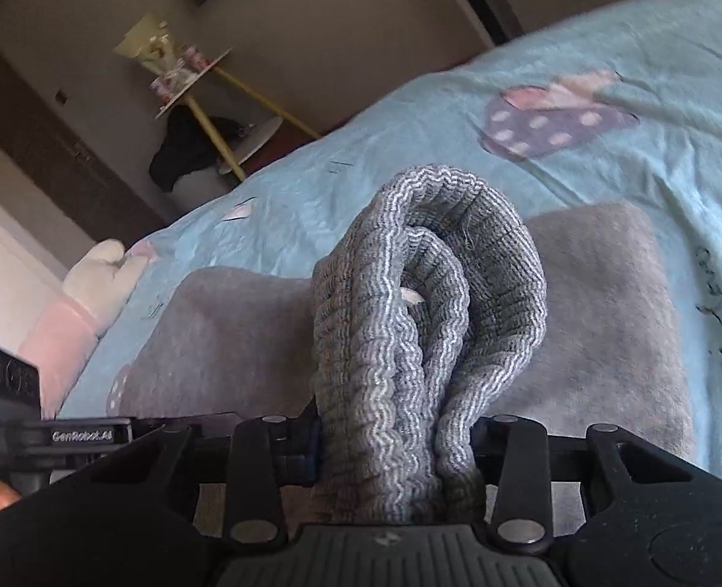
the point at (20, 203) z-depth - 277 centimetres
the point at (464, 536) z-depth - 6 centimetres
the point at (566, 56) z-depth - 35 centimetres
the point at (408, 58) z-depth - 169 centimetres
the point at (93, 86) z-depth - 211 centimetres
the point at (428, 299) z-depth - 12 centimetres
